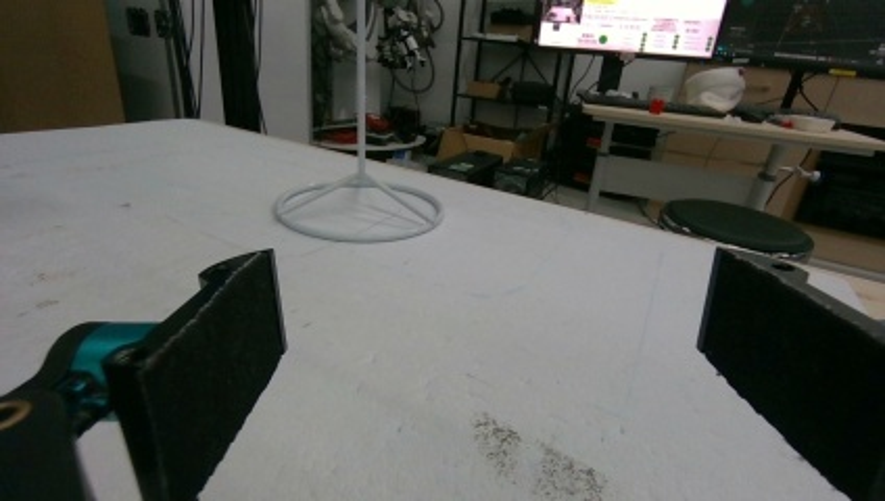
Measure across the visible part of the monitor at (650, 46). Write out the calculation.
Physical size ≈ 53.3 cm
Edge pixels: (547, 46), (714, 46)
Size in pixels = 714 - 547 = 167 px
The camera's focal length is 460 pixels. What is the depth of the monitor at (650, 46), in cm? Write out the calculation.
Depth = focal length × physical size / size in pixels = 460 × 53.3 / 167 = 146.8 cm
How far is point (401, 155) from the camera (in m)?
2.595
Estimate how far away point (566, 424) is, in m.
0.178
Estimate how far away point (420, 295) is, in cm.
26.0
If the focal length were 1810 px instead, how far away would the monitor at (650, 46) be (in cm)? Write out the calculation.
Depth = focal length × physical size / size in pixels = 1810 × 53.3 / 167 = 577.7 cm
